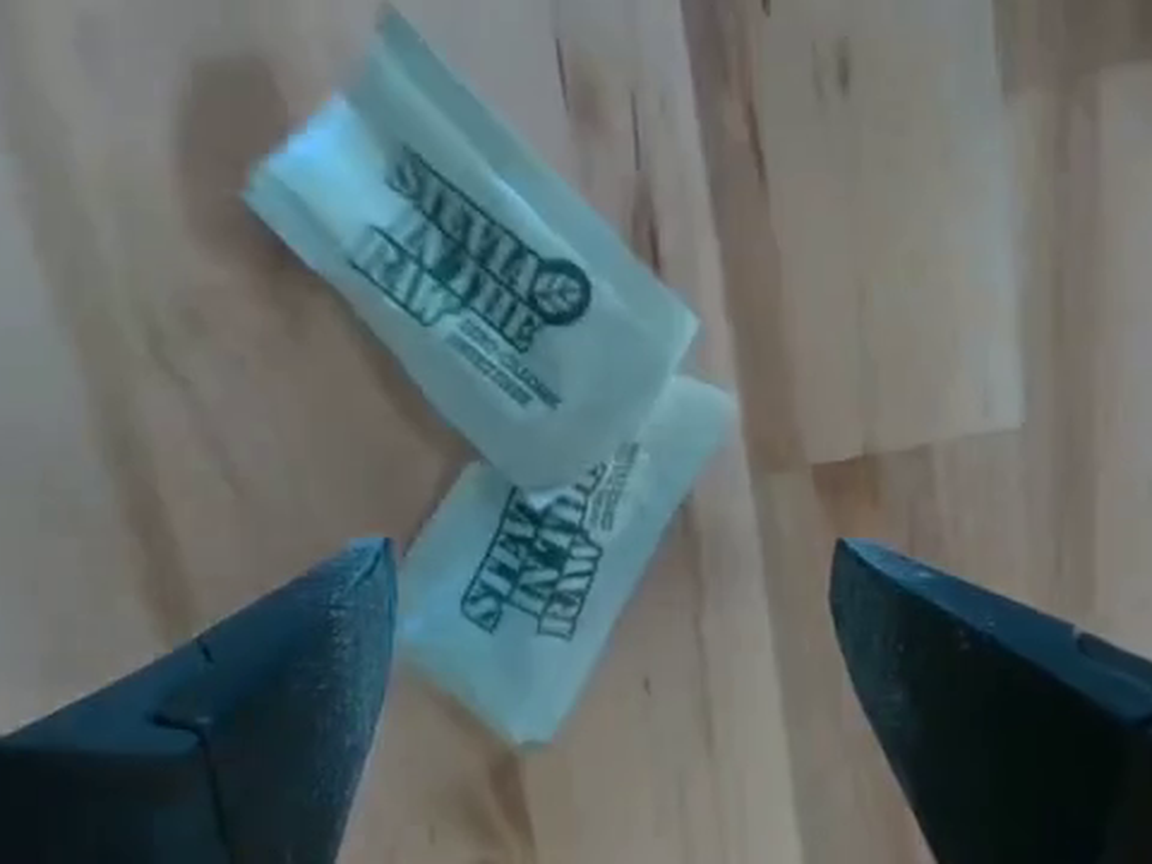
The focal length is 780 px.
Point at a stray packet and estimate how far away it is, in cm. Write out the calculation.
Location: (534, 327)
Endpoints: (323, 108), (635, 433)
Span in pixels = √((635 − 323)² + (433 − 108)²) = 451 px
True span ≈ 6.5 cm
Distance from the camera = focal length × true span / span in pixels = 780 × 6.5 / 451 = 11.2 cm
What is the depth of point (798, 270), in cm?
11.8
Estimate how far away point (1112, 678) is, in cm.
6.6
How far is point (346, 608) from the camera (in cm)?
8.6
